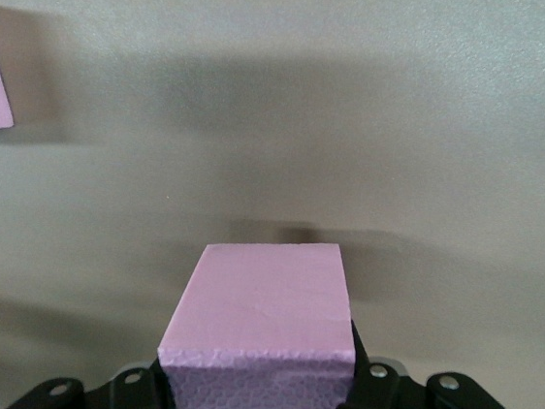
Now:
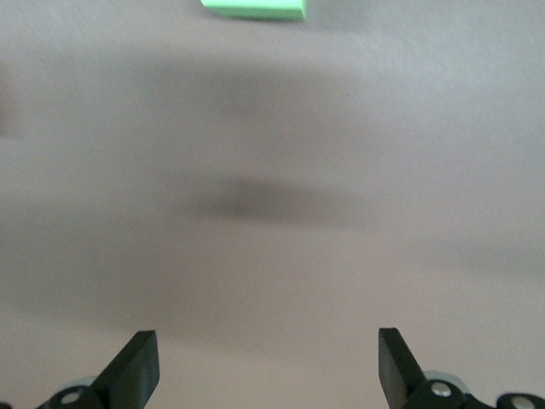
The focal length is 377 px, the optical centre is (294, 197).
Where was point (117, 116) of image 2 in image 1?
[254, 102]
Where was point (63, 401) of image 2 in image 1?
on the gripper
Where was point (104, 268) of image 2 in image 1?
hidden
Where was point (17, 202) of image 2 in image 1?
[91, 249]
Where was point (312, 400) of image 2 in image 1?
out of view
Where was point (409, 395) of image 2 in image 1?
on the gripper
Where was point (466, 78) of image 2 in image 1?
out of view
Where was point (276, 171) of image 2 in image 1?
out of view
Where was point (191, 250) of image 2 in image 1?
[370, 321]
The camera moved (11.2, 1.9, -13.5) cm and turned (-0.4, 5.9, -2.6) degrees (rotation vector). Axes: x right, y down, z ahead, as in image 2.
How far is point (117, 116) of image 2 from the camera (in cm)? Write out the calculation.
Same point in image 1: (254, 102)
Lens distortion: small
Corrected for the turn = (254, 102) rotated by (0.4, -5.9, 2.6) degrees = (219, 95)
Shift in x = 219 − 117 = 102 px
Pixels from centre = 219 − 294 = -75 px
Depth = (focal length × move right − pixels from centre × move ahead) ÷ shift = (377 × 11.2 − (-75) × (-13.5)) ÷ 102 = (4222.4 − 1012.5) ÷ 102 = 3209.9 ÷ 102 = 31.5 cm
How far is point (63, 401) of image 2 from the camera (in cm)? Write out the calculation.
Same point in image 1: it moves with the camera, so can't triangulate
Estimated depth ≈ 10.0 cm
